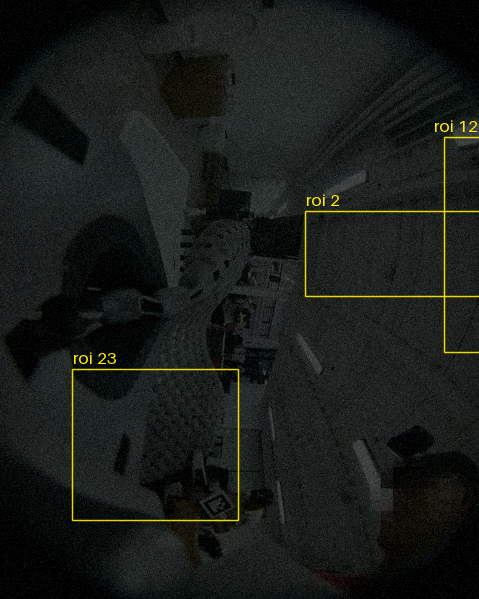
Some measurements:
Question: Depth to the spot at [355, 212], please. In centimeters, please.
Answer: 182 cm

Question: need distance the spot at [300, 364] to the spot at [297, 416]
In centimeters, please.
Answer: 144 cm

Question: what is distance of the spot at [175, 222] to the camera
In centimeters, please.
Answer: 90 cm

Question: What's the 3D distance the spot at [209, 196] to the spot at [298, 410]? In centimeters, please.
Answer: 591 cm

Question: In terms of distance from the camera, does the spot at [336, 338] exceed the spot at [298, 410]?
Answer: no

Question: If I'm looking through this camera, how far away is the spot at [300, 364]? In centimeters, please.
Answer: 336 cm

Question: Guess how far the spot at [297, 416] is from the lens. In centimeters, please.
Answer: 294 cm

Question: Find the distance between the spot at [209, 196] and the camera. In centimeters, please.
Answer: 304 cm

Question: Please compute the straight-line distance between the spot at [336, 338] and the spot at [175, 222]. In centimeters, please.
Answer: 293 cm

